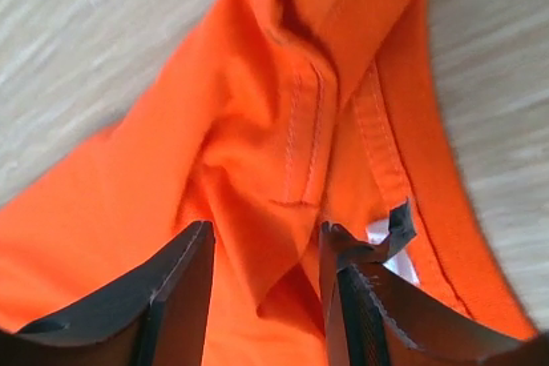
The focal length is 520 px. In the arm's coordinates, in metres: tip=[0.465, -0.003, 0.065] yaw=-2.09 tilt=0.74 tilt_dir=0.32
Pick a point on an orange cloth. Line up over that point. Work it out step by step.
Orange cloth: at (291, 116)
Spot straight below the gripper: (328, 185)
Offset right in the picture ≈ -0.014 m
Offset up in the picture ≈ 0.023 m
Picture right, in the arm's axes = (cos(yaw), sin(yaw)) = (cos(-2.09), sin(-2.09)) = (-0.496, -0.868)
Picture up, in the arm's axes = (-sin(yaw), cos(yaw)) = (0.868, -0.496)
Move = offset right * picture right + offset up * picture up = -0.014 * (-0.496, -0.868) + 0.023 * (0.868, -0.496) = (0.027, 0.001) m
Goal = tip + move = (0.465, -0.003) + (0.027, 0.001) = (0.492, -0.002) m
Length of the move = sqrt(0.027^2 + 0.001^2) = 0.027 m
Lined up before moving (within 0.02 m)? 0.027 >= 0.02, so no
